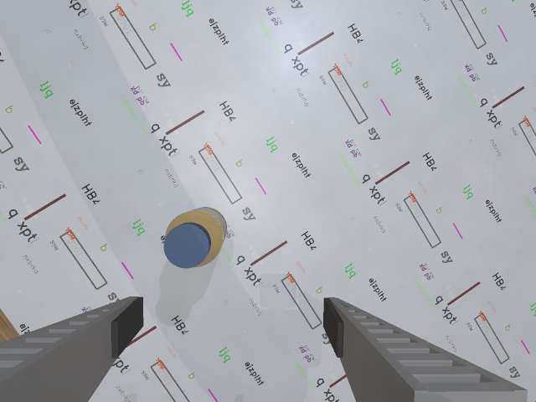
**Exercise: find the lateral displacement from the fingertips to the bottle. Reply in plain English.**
32 mm left, more or less.

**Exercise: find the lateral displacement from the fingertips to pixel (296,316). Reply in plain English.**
50 mm right, more or less.

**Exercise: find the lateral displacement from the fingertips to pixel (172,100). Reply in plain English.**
75 mm left, more or less.

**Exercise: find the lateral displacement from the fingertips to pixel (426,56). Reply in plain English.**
191 mm right, more or less.

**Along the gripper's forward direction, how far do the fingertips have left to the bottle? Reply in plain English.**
About 70 mm.

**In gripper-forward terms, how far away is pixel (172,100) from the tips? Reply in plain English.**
Roughly 171 mm.

